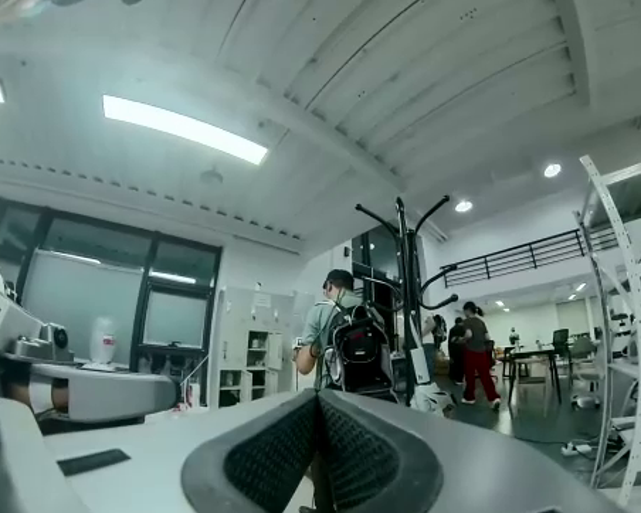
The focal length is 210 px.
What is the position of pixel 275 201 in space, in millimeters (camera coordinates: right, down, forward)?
(-544, -677, 2596)

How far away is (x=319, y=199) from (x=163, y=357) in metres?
2.820

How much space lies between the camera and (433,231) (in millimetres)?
5961

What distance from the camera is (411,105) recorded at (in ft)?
4.639

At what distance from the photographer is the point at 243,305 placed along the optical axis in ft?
7.658

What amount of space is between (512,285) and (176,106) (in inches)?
282.17

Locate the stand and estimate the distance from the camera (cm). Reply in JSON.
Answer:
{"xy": [406, 294], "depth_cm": 59.8}

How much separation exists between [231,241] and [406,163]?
240.5 centimetres

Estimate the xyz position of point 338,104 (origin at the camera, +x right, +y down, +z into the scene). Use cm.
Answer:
(13.3, -114.8, 146.0)

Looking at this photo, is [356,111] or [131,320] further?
[131,320]

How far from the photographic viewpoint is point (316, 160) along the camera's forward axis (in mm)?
2000

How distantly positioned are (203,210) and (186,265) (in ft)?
2.668

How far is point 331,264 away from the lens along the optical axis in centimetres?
384.4

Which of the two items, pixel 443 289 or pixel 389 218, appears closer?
pixel 389 218

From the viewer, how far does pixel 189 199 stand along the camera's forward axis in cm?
248.8

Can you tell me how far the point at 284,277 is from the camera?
3244 mm

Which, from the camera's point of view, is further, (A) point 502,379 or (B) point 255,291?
(A) point 502,379

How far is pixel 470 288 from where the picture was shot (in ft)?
18.087
